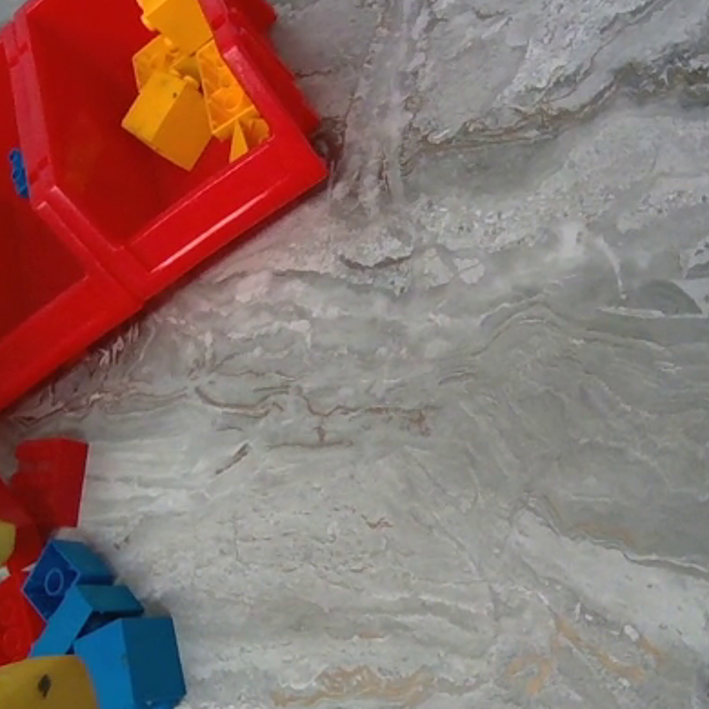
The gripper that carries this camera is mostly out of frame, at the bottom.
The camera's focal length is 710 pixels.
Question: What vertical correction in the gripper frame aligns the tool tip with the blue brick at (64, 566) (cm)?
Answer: Move 15.0 cm down.

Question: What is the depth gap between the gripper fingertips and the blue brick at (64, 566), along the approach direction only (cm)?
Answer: About 22.3 cm, forward only.

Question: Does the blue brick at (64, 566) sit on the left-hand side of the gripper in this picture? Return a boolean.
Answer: true

